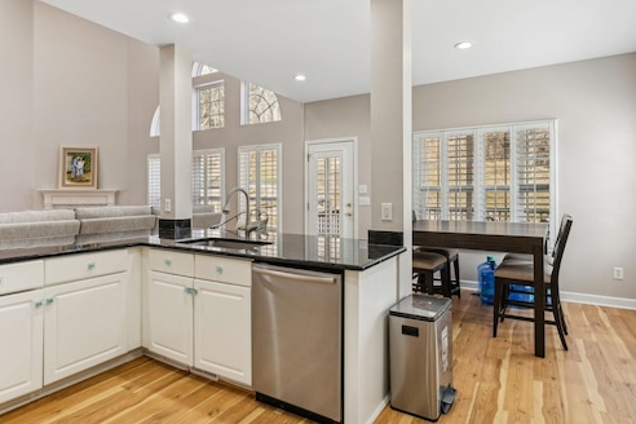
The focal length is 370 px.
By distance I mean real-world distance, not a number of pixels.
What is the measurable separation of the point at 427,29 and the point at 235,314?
8.89 ft

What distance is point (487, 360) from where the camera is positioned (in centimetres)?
267

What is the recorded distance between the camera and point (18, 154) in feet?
20.6

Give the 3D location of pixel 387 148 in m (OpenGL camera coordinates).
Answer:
(0.43, 0.40, -2.29)

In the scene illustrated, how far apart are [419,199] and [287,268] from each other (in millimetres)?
3188

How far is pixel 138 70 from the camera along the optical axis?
297 inches

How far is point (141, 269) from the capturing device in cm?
260

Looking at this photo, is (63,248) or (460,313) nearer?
(63,248)

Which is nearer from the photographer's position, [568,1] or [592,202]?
[568,1]

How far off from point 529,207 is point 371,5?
2928mm

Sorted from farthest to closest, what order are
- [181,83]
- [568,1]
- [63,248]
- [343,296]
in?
1. [181,83]
2. [568,1]
3. [63,248]
4. [343,296]

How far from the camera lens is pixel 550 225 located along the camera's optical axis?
3995mm

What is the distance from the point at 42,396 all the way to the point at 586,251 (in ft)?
15.7

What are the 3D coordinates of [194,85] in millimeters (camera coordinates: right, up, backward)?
(-2273, 2320, -6812)

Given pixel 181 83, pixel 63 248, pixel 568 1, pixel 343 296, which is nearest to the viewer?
pixel 343 296

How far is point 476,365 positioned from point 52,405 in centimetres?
264

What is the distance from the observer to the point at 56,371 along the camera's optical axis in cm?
214

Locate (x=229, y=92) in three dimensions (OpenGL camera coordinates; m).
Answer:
(-1.53, 2.06, -6.38)

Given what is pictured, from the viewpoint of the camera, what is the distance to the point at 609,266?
12.5 ft

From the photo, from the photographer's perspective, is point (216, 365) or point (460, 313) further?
point (460, 313)

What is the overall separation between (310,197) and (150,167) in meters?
3.60

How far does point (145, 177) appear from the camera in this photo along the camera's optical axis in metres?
7.34

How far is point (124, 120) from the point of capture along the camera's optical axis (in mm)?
7569
